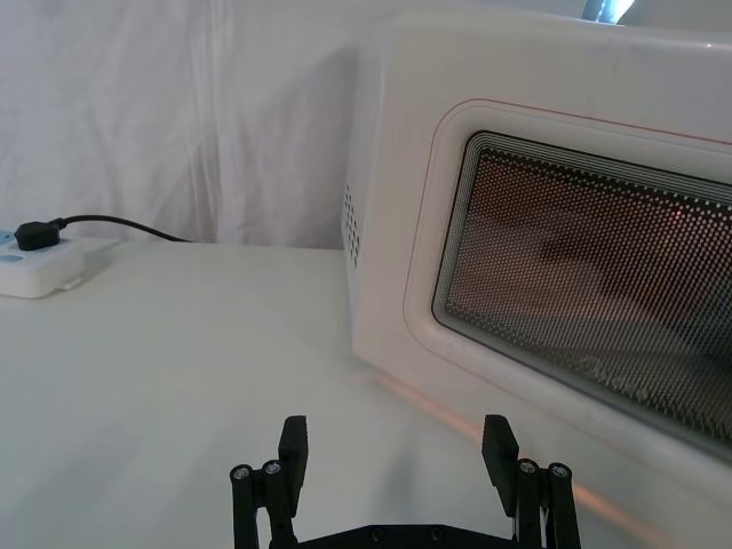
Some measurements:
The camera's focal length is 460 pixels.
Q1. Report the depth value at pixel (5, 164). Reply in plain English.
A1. About 53.4 cm from the camera.

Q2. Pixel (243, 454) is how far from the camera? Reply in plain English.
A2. Its depth is about 27.4 cm.

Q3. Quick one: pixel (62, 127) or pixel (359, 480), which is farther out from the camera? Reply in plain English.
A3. The farther one is pixel (62, 127).

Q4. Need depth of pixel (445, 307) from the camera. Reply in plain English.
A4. It's roughly 31.8 cm from the lens.

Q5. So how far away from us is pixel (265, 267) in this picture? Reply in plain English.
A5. About 51.4 cm from the camera.

